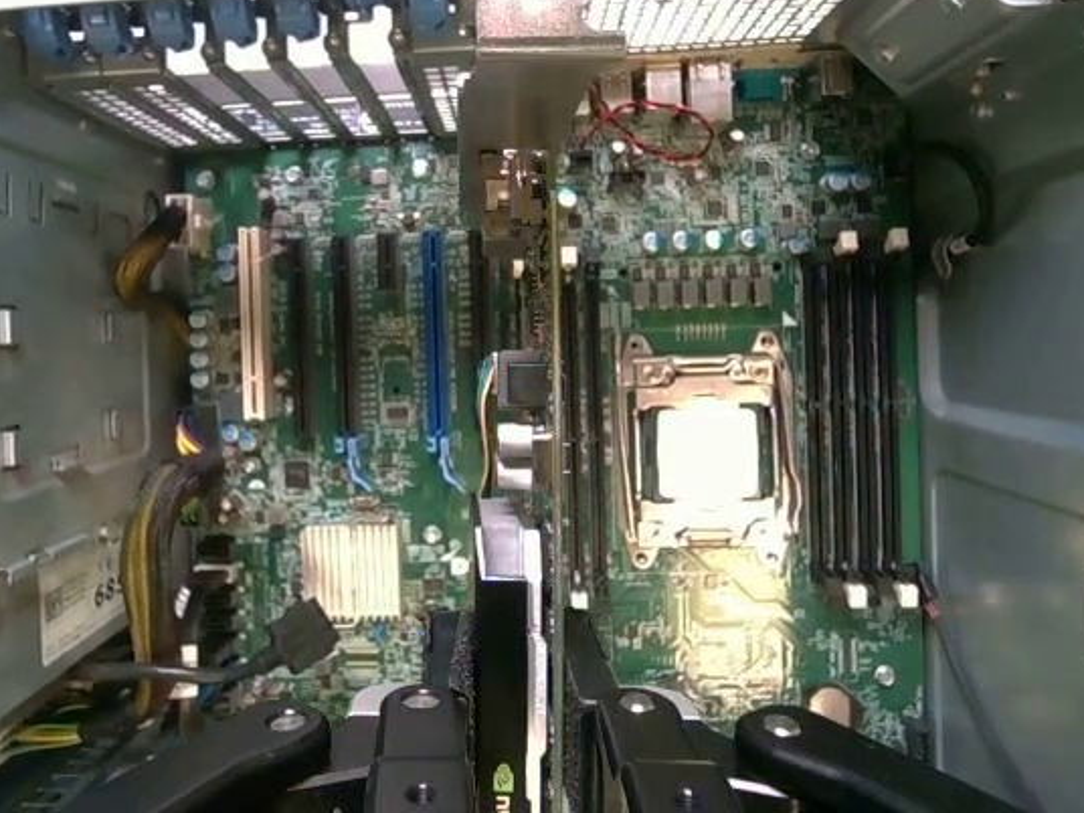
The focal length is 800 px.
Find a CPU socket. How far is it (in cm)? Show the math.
Position in the image: (706, 458)
Endpoints: (706, 356), (712, 546)
Span in the image = √((712 − 706)² + (546 − 356)²) = 190 px
True span ≈ 8.2 cm
Depth = focal length × true span / span in the image = 800 × 8.2 / 190 = 34.5 cm
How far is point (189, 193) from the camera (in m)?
0.371
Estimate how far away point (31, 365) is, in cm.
26.4
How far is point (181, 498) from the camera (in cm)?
29.3
